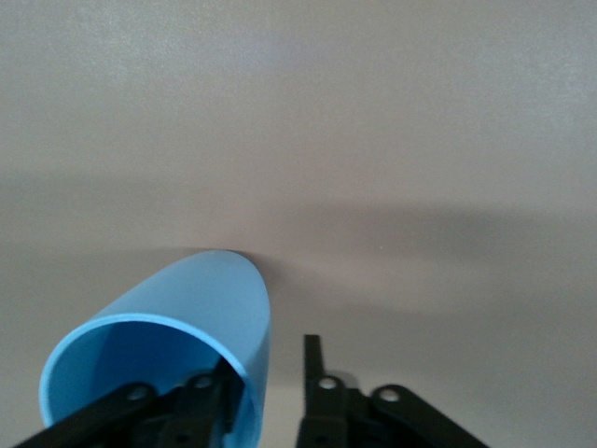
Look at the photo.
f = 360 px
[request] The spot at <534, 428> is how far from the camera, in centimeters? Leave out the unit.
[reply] 25
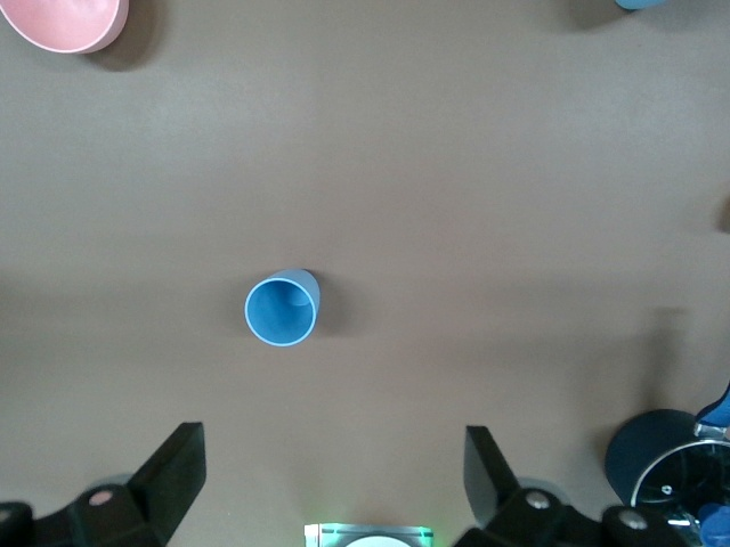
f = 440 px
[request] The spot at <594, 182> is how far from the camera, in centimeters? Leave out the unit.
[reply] 55
